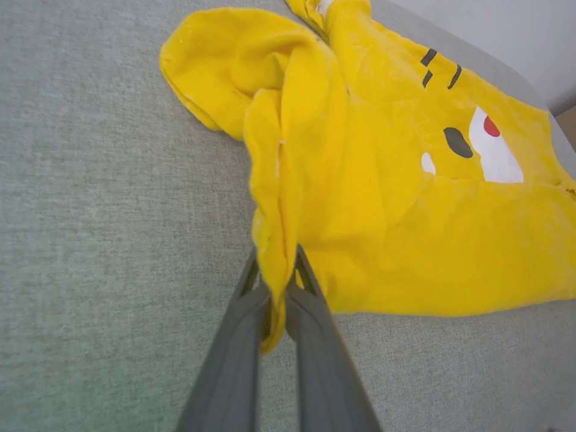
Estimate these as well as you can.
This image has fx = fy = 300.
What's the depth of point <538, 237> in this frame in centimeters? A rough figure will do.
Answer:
about 24 cm
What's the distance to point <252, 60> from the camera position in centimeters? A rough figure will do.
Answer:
about 12 cm
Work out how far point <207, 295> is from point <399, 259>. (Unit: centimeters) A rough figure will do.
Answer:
about 9 cm
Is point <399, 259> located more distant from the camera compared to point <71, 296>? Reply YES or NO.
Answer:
YES
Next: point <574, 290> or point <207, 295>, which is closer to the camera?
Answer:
point <207, 295>
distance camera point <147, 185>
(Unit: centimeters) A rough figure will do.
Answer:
about 12 cm
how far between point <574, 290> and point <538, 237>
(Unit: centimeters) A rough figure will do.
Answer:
about 6 cm
